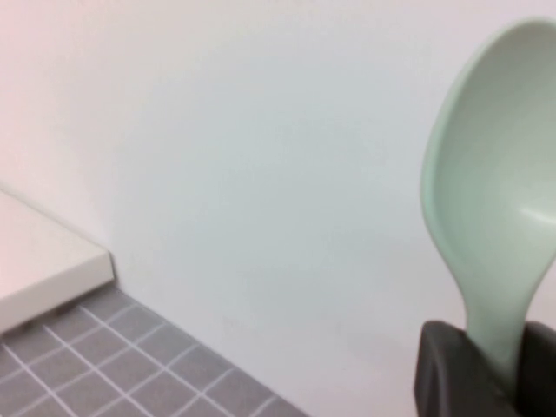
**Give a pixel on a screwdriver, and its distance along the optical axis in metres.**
I don't see the screwdriver anywhere in the frame.

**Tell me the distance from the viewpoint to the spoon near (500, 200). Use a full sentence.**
The spoon near (500, 200) is at a depth of 0.120 m.

